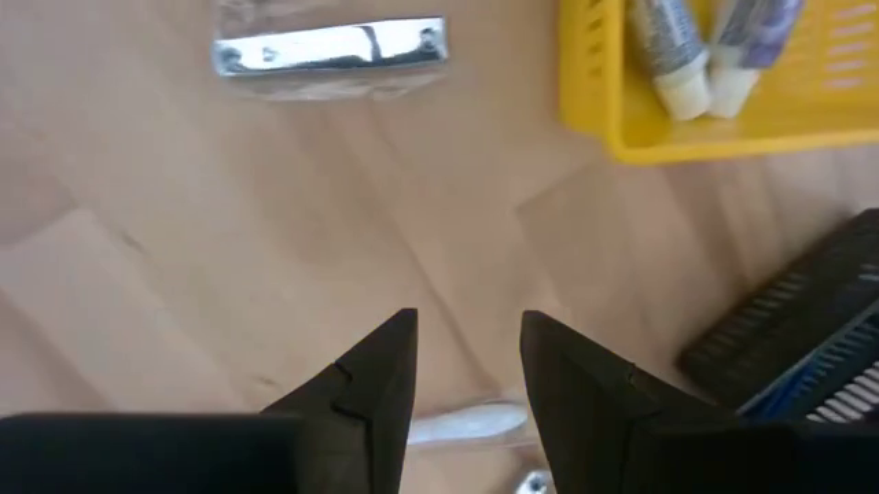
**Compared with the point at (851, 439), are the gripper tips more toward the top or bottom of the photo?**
Top.

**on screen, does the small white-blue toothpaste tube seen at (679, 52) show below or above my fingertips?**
Above.

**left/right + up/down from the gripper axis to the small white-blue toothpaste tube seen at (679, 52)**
Right 7.7 cm and up 6.6 cm.

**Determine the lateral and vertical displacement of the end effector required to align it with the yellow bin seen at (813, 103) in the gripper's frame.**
Right 15.6 cm and up 4.7 cm.

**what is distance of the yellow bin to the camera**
19.5 cm.

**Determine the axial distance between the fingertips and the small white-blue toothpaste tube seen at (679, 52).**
7.8 cm.

